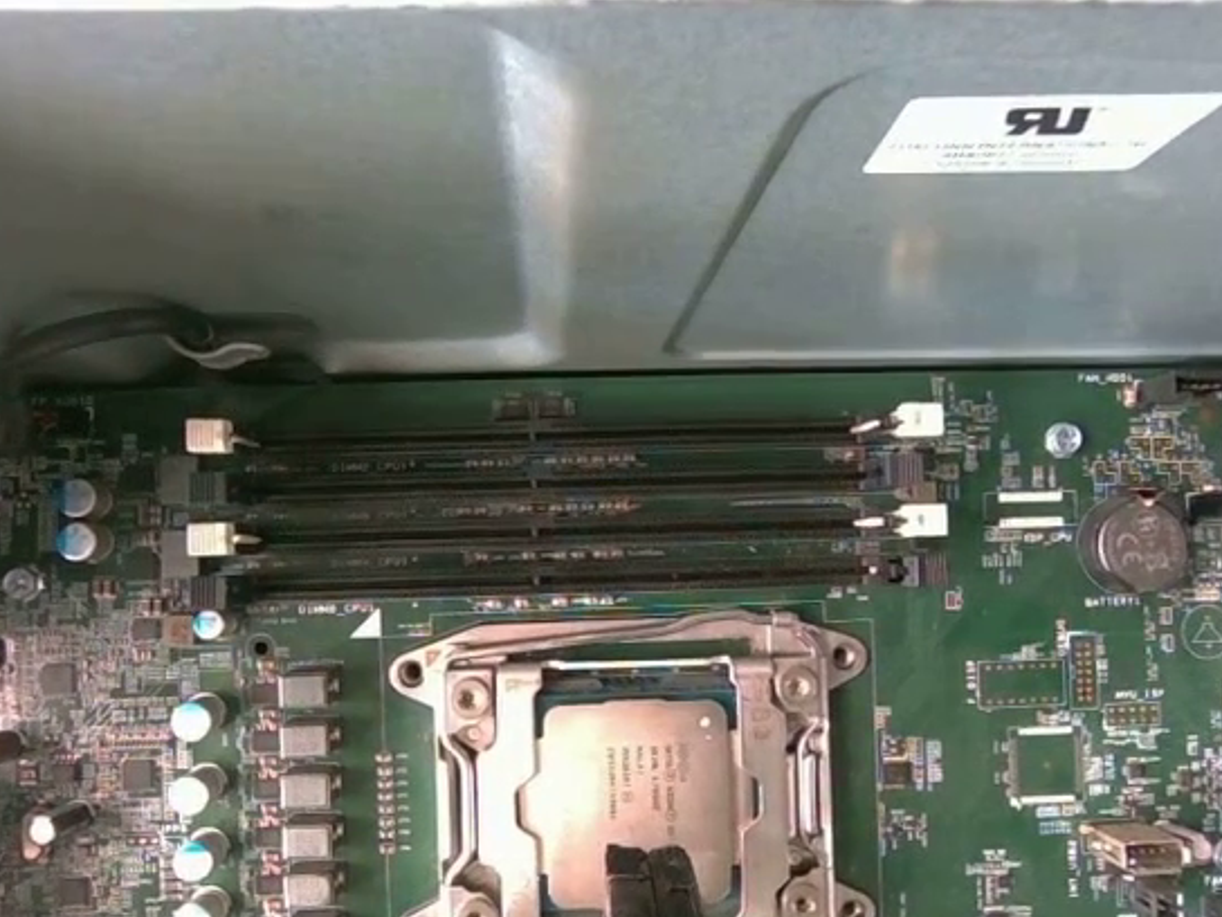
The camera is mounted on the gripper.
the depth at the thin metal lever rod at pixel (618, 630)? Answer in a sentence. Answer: In this image, the depth of the thin metal lever rod at pixel (618, 630) is roughly 0.190 m.
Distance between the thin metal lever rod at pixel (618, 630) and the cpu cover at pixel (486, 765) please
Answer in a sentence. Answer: The real-world distance between the thin metal lever rod at pixel (618, 630) and the cpu cover at pixel (486, 765) is approximately 0.039 m.
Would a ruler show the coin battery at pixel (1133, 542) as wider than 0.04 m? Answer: No
